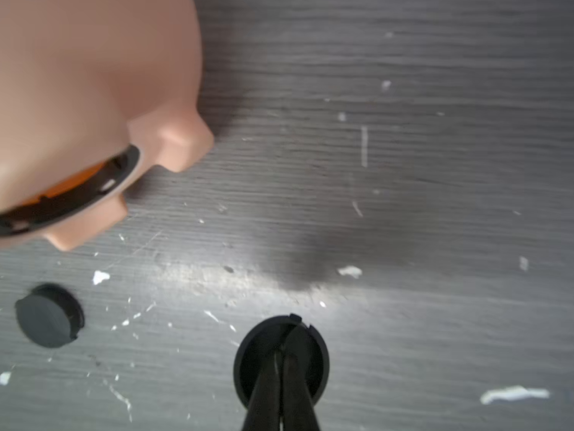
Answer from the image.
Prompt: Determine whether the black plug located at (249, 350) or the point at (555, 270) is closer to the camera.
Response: The black plug located at (249, 350).

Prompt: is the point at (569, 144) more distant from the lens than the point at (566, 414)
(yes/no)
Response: No.

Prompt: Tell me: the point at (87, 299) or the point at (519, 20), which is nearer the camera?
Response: The point at (519, 20).

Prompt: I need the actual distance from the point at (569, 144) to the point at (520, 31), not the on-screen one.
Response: 4.9 cm.

